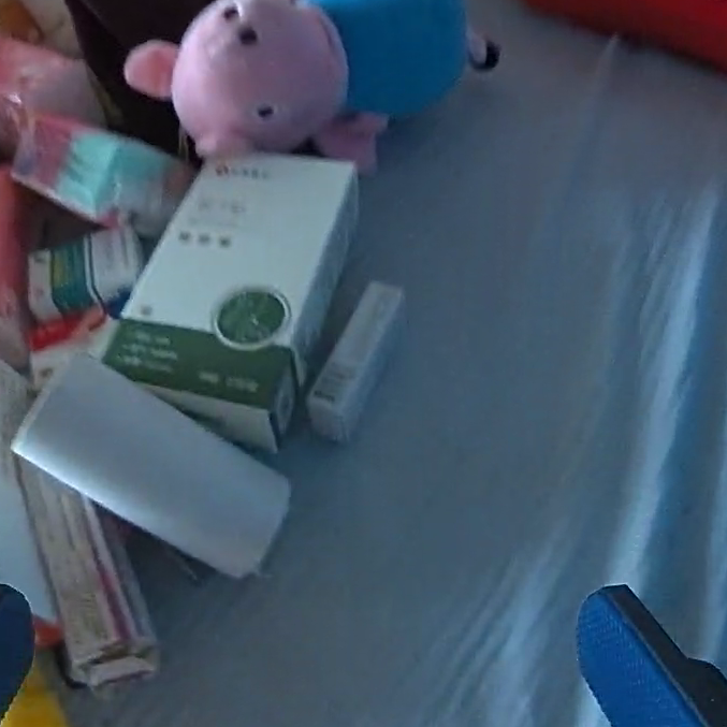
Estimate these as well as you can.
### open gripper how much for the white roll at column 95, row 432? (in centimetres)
approximately 4.3 centimetres

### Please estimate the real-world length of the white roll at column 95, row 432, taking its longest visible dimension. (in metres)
approximately 0.097 metres

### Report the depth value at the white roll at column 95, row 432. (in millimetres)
approximately 216 millimetres

